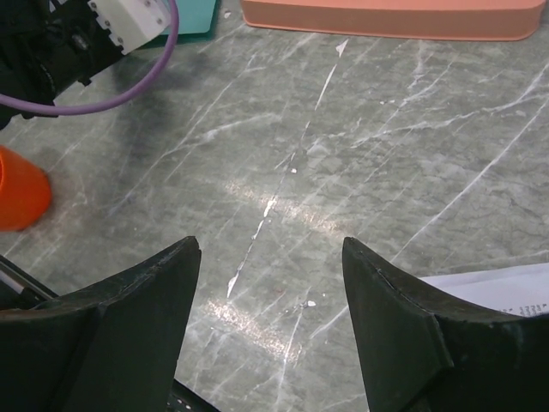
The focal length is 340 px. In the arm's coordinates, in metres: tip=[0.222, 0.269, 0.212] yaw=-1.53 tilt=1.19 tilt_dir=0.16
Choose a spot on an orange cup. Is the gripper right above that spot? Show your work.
Orange cup: pixel (26, 192)
Spot straight below the gripper: (338, 279)
Error right in the image ≈ -0.383 m
Error up in the image ≈ 0.111 m
Image right, in the arm's axes = (cos(yaw), sin(yaw)) = (cos(-1.53), sin(-1.53)) = (0.041, -0.999)
Image up, in the arm's axes = (-sin(yaw), cos(yaw)) = (0.999, 0.041)
Move = error right × image right + error up × image up = -0.383 × (0.041, -0.999) + 0.111 × (0.999, 0.041) = (0.095, 0.387) m
Goal = tip + move = (0.222, 0.269) + (0.095, 0.387) = (0.317, 0.656) m
Length of the move = √(0.095² + 0.387²) = 0.398 m
Lined up (within 0.02 m)? 0.398 ≥ 0.02, so no
